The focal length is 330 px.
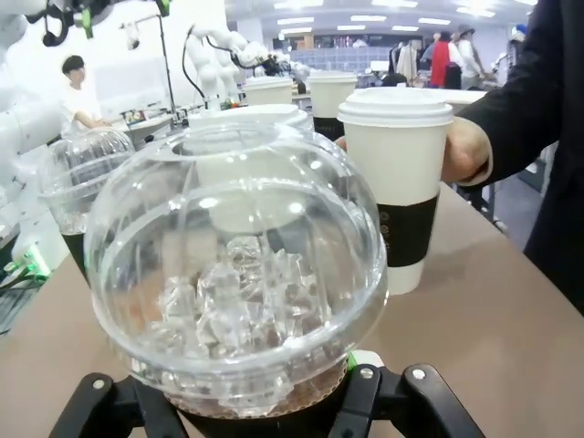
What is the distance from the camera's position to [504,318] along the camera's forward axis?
0.770ft

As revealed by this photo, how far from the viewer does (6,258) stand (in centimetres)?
67.9

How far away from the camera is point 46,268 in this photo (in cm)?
59.4

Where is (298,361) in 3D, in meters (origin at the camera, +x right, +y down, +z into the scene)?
(0.002, 0.034, 0.079)

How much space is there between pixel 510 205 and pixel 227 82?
7.929 feet

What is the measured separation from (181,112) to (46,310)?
2.365 metres

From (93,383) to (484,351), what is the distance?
248 millimetres

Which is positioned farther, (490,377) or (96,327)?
(96,327)

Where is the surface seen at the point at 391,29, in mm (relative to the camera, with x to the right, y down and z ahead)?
(1754, -3533, 5000)

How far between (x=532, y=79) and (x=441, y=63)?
5.527 metres

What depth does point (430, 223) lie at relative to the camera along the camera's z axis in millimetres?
254

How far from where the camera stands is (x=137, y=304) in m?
0.082

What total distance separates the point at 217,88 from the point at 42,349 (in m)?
2.196

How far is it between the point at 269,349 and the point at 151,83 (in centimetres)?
246.8

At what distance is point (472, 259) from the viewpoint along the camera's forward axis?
0.315 m

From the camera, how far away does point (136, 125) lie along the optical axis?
1985mm

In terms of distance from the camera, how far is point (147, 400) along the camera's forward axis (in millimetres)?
84

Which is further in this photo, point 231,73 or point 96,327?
point 231,73

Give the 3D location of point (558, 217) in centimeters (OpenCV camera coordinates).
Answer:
(30.5, -1.1, 29.2)

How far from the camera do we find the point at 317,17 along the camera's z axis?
5.066 m

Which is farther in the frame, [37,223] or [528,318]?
[37,223]

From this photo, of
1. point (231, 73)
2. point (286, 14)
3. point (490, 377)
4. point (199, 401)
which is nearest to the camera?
point (199, 401)

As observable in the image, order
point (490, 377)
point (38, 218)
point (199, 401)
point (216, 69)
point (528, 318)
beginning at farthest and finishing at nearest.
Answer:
point (216, 69) → point (38, 218) → point (528, 318) → point (490, 377) → point (199, 401)
